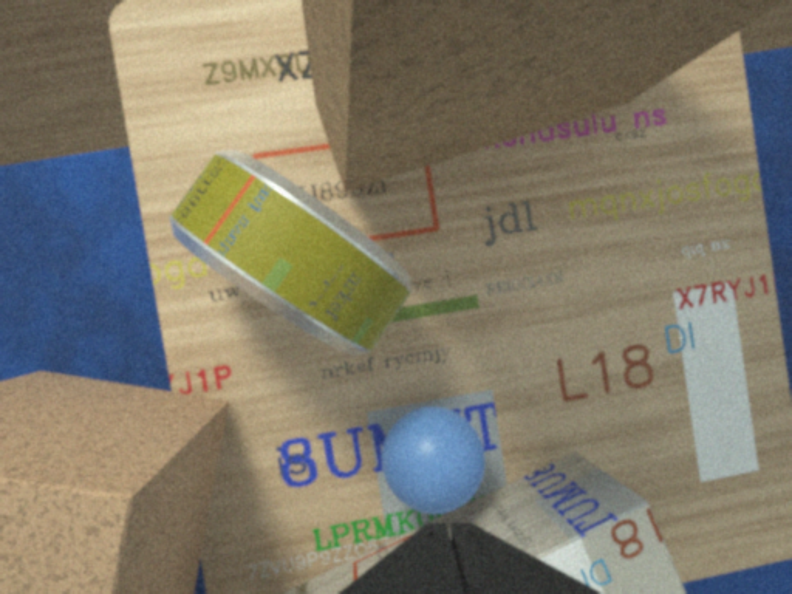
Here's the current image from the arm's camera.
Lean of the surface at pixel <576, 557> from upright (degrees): 90
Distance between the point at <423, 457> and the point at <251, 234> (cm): 10.7
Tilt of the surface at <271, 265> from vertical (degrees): 89
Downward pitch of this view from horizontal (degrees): 84
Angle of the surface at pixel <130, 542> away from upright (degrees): 1
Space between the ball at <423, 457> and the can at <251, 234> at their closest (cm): 3.6
